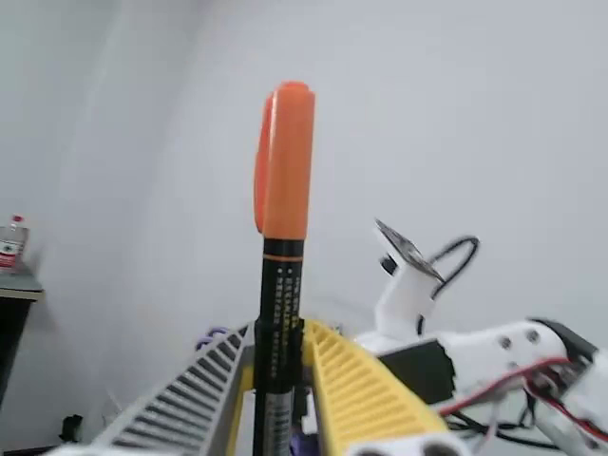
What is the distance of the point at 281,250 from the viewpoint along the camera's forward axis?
0.376 feet

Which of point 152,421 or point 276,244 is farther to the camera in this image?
point 276,244

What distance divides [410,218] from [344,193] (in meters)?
0.16

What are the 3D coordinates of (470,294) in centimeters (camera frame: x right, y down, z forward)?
(28.6, 11.6, 69.9)

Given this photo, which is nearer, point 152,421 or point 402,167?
point 152,421

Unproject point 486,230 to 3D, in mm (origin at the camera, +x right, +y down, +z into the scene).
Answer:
(314, 13, 704)

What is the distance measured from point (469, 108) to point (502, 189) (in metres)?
0.16

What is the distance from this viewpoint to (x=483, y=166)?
726 mm

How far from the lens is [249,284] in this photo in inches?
39.94

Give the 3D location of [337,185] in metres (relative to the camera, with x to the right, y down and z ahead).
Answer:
(0.092, -0.076, 0.899)

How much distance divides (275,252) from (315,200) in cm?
81.8

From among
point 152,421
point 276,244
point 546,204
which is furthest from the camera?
point 546,204

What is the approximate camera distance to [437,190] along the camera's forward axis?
30.19 inches

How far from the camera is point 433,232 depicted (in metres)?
0.76

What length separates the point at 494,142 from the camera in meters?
0.72

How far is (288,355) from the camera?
4.62 inches

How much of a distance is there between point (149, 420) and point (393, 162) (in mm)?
794

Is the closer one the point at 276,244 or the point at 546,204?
the point at 276,244

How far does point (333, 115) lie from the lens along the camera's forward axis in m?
0.94

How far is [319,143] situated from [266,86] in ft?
0.84

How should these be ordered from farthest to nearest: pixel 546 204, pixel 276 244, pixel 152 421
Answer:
1. pixel 546 204
2. pixel 276 244
3. pixel 152 421

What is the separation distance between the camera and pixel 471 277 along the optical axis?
70.2 centimetres

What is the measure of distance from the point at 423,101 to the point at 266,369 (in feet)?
2.58
